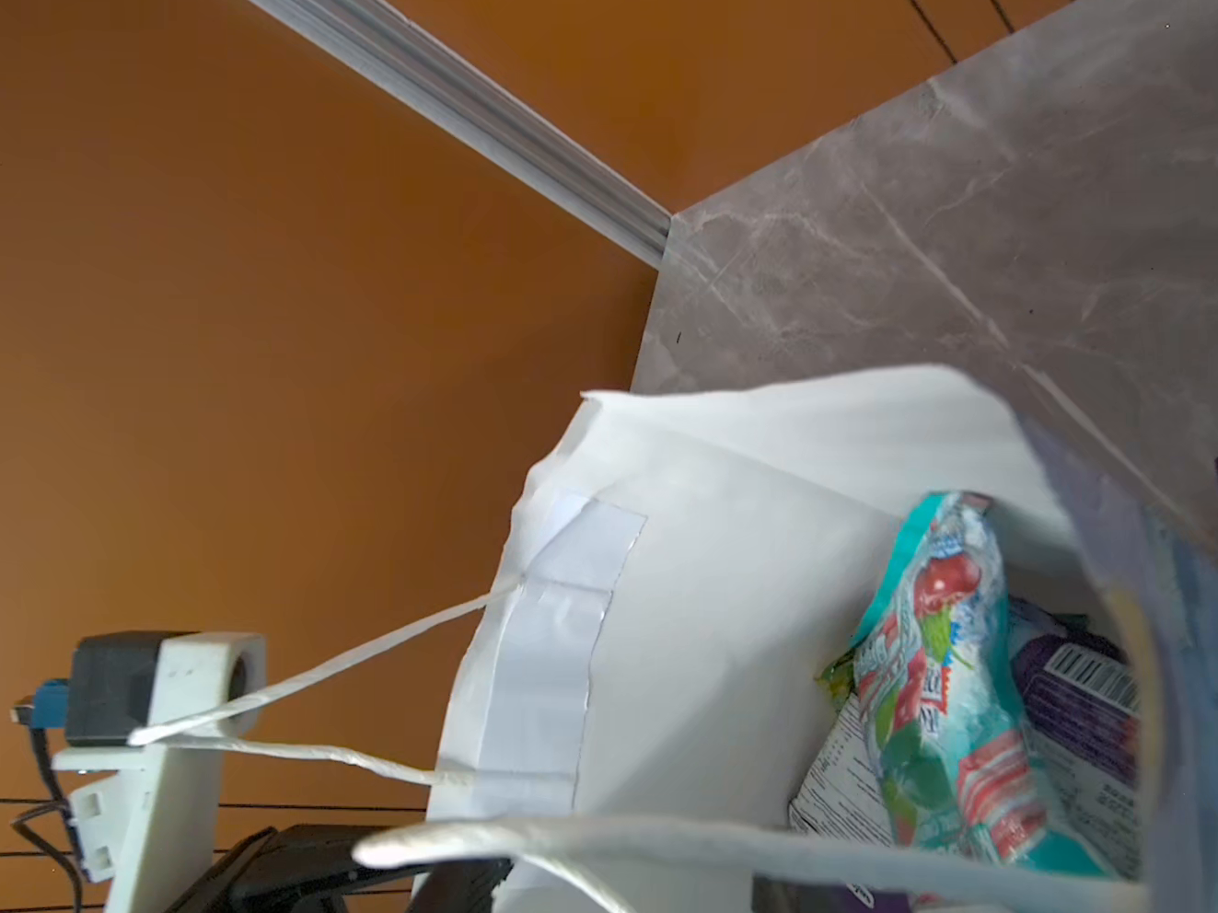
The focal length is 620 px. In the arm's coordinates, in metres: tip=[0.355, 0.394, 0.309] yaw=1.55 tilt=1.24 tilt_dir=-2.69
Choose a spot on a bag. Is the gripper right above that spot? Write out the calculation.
Bag: pixel (624, 720)
Going straight down, the gripper lands at: (1195, 874)
Gap right in the picture: about -0.113 m
Gap up in the picture: about 0.052 m
Picture right, in the arm's axes = (cos(yaw), sin(yaw)) = (cos(1.55), sin(1.55)) = (0.021, 1.000)
Picture up, in the arm's axes = (-sin(yaw), cos(yaw)) = (-1.000, 0.021)
Move = gap right * picture right + gap up * picture up = -0.113 * (0.021, 1.000) + 0.052 * (-1.000, 0.021) = (-0.054, -0.112) m
Target = tip + move = (0.355, 0.394) + (-0.054, -0.112) = (0.301, 0.282) m
Length of the move = sqrt((-0.054)^2 + (-0.112)^2) = 0.124 m
Lined up (within 0.02 m)? 0.124 >= 0.02, so no
